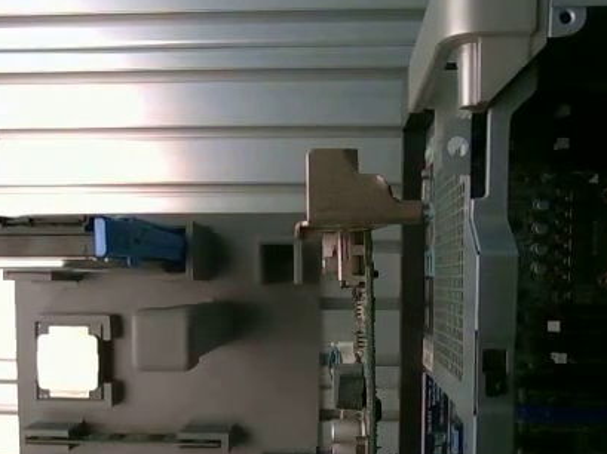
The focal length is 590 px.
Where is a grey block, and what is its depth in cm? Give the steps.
Pixel: (172, 337)
Endpoints: (180, 306), (187, 370)
Size in the image = √((187 − 180)² + (370 − 306)²) = 64 px
True size ≈ 3.0 cm
Distance from the camera = focal length × true size ÷ size in the image = 590 × 3.0 ÷ 64 = 27.7 cm
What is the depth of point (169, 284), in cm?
41.4
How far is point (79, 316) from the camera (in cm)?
40.8
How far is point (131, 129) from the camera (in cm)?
41.6
